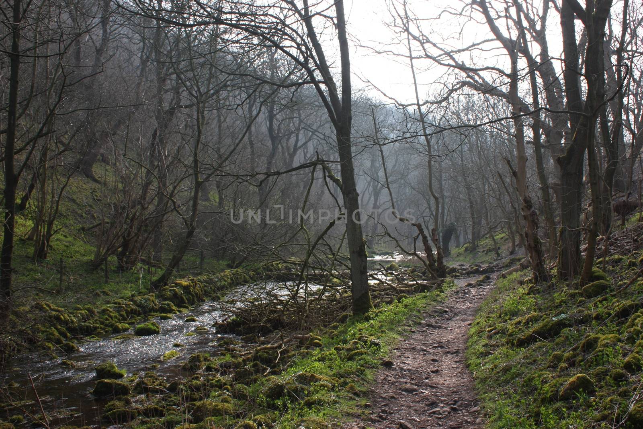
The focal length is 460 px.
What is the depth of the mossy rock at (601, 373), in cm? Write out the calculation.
Opposite edges: (608, 367), (596, 381)
Real size ≈ 15.4 cm
Apparent size = √((608 − 596)² + (381 − 367)²) = 18 px
Depth = focal length × real size ÷ apparent size = 460 × 15.4 ÷ 18 = 393.6 cm
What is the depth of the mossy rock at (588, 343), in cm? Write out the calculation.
Opposite edges: (579, 351), (600, 336)
Real size ≈ 24.9 cm
Apparent size = √((600 − 579)² + (351 − 336)²) = 26 px
Depth = focal length × real size ÷ apparent size = 460 × 24.9 ÷ 26 = 440.5 cm
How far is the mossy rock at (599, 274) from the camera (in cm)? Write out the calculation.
Opposite edges: (590, 275), (606, 275)
Real size ≈ 22.4 cm
Apparent size = 606 − 590 = 16 px
Depth = focal length × real size ÷ apparent size = 460 × 22.4 ÷ 16 = 644.0 cm
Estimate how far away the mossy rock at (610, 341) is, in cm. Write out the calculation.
Opposite edges: (597, 343), (620, 338)
Real size ≈ 21.6 cm
Apparent size = √((620 − 597)² + (343 − 338)²) = 24 px
Depth = focal length × real size ÷ apparent size = 460 × 21.6 ÷ 24 = 414.0 cm
